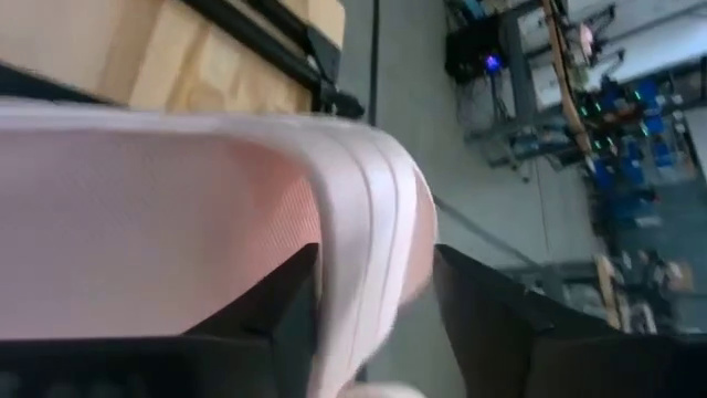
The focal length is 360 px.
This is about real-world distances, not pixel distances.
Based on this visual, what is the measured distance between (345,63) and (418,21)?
127.4 centimetres

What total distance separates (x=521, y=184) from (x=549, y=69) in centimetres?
148.9

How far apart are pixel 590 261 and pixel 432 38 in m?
2.141

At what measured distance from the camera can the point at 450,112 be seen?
3.018 metres

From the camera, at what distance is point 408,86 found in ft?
8.383

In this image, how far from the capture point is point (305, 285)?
0.080 metres

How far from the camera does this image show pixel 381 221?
4.50 inches

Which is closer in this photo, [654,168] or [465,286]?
[465,286]

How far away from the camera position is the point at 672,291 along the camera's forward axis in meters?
2.468

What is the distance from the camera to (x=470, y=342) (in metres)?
0.083

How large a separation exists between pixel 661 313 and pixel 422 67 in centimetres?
237.1

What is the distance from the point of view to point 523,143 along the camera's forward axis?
3.327m

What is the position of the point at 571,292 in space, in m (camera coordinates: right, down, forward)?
(1.582, 0.693, 2.576)

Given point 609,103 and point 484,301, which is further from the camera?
point 609,103

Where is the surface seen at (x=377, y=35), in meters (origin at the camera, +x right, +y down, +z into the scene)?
(0.164, -1.071, 2.393)

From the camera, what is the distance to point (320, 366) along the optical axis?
4.02 inches

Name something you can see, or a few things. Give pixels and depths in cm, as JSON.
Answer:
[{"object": "outer pink slide", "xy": [166, 210], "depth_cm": 14.6}]

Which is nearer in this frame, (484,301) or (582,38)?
(484,301)
